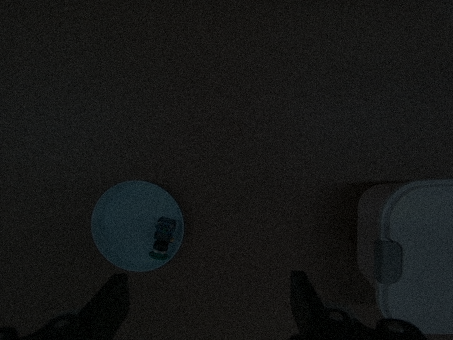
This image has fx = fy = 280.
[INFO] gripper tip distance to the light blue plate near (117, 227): 44.9 centimetres
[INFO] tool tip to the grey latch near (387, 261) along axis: 22.7 centimetres
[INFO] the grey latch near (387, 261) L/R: right
